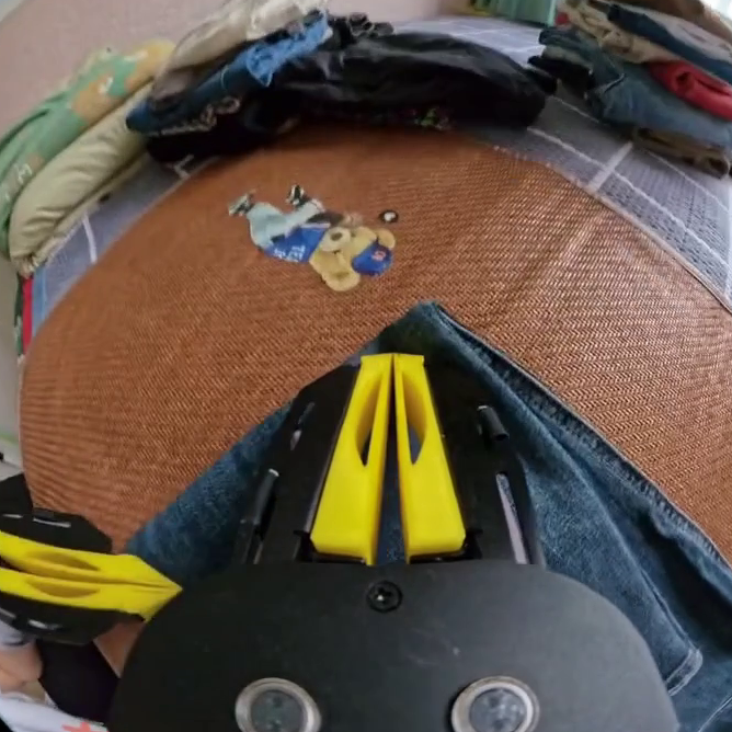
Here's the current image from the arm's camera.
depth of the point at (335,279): 0.345 meters
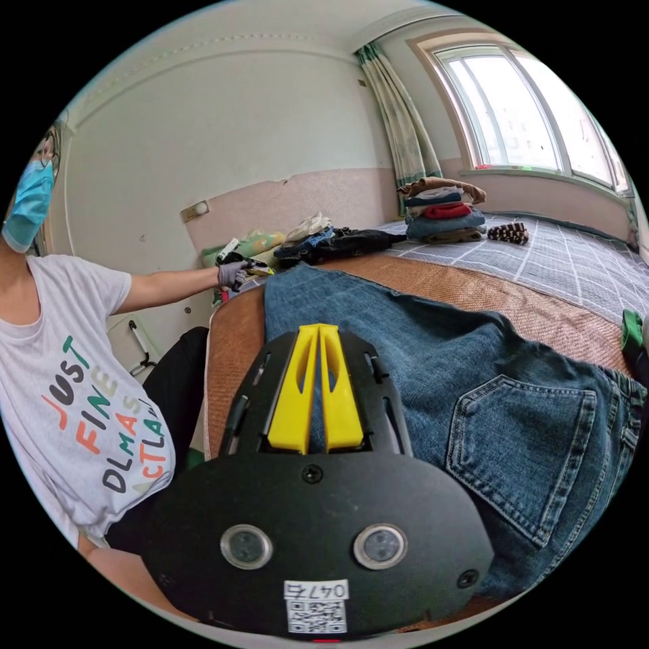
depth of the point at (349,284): 0.747 meters
